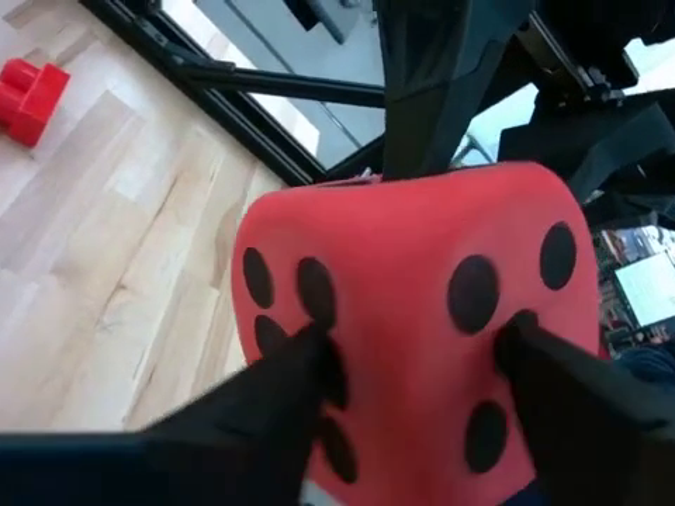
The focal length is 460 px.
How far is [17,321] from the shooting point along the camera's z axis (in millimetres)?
320

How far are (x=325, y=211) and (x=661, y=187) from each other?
0.461ft

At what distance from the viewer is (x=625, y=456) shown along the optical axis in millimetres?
57

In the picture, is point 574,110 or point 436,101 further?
point 574,110

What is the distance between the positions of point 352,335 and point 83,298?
0.333 m

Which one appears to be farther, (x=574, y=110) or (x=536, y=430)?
(x=574, y=110)

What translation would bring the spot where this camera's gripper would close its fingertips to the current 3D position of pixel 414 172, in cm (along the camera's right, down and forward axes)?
(0.0, -4.1, 0.7)

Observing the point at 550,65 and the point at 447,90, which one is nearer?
the point at 447,90

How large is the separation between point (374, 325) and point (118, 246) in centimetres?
37.2

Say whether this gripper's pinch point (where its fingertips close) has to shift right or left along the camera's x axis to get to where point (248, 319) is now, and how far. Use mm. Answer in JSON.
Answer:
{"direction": "left", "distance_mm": 43}

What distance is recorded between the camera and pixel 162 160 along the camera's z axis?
19.35 inches

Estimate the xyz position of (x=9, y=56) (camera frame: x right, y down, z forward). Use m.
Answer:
(-0.274, -0.165, 0.405)

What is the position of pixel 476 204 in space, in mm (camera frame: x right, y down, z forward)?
(28, -10, 91)

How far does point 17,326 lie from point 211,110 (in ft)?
1.136

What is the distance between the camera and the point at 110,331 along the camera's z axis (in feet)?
1.201

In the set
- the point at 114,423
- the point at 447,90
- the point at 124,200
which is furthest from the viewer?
the point at 124,200

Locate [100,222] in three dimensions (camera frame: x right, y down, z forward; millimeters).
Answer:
(-200, -26, 403)

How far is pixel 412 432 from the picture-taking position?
3.56 inches

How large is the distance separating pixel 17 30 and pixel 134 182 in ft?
0.519

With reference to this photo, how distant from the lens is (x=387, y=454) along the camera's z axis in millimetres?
94

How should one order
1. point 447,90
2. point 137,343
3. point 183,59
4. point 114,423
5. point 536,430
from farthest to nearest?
point 183,59 > point 137,343 > point 114,423 > point 447,90 > point 536,430

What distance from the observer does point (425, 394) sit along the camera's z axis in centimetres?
8.9

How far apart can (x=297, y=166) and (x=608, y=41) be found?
0.548 m

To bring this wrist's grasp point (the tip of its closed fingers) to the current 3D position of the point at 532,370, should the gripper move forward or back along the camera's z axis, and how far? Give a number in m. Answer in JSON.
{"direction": "back", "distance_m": 0.024}

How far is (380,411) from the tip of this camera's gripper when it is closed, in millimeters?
23

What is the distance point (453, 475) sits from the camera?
0.313 feet

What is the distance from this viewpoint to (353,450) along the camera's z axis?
9.9 cm
